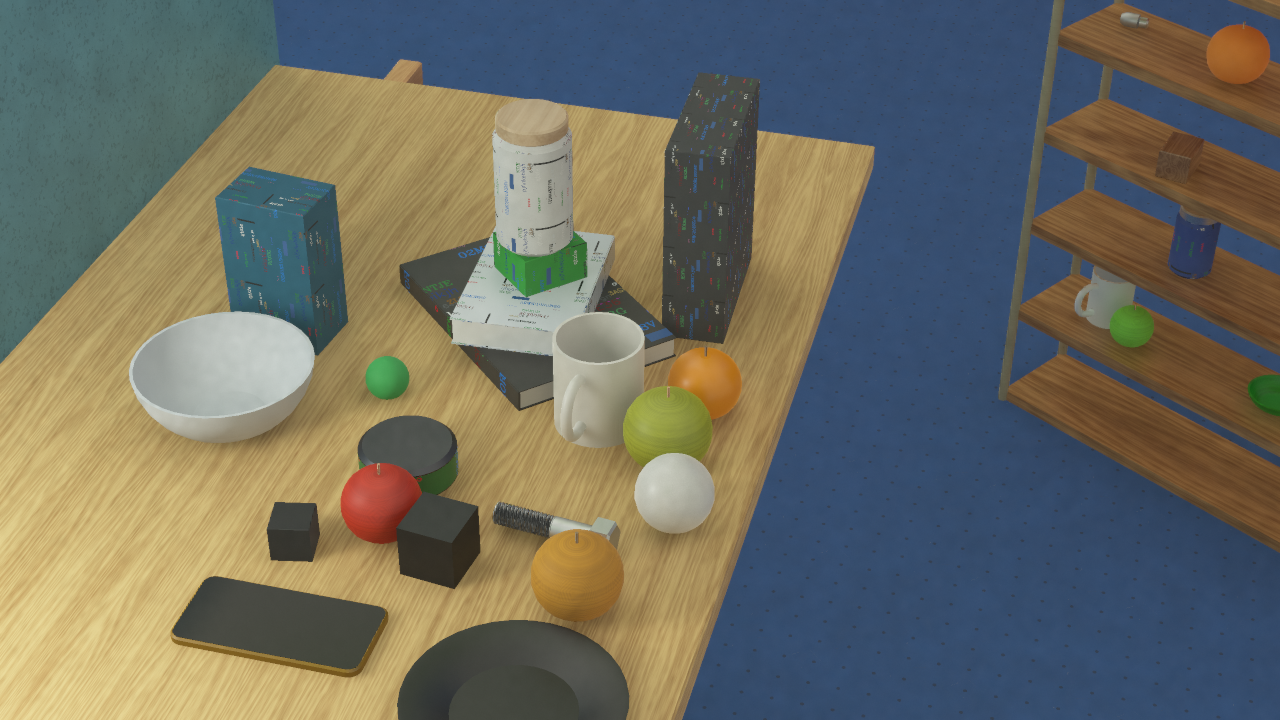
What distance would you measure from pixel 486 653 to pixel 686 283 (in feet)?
1.535

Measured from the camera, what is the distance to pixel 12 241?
1817 mm

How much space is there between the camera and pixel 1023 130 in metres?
3.826

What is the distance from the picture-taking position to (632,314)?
6.125ft

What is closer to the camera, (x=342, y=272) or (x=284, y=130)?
(x=342, y=272)

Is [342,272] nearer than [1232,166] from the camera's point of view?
Yes

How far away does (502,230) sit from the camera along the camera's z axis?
5.958ft

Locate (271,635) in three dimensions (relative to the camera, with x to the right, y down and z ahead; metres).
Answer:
(-0.286, 0.214, 1.527)

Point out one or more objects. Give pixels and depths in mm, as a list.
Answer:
- can [413, 450]: 1673 mm
- phone [280, 626]: 1535 mm

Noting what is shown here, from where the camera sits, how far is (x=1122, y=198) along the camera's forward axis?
3.619 m

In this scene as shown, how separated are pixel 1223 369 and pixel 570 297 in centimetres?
139.9

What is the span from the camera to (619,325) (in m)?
1.746

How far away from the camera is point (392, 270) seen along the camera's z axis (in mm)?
1965

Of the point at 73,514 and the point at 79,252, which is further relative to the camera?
the point at 79,252

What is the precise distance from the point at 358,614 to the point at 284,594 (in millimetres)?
66

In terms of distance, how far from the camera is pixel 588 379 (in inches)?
66.62

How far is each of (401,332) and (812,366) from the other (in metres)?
1.400

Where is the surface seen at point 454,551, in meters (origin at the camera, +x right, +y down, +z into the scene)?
(-0.148, 0.152, 1.565)
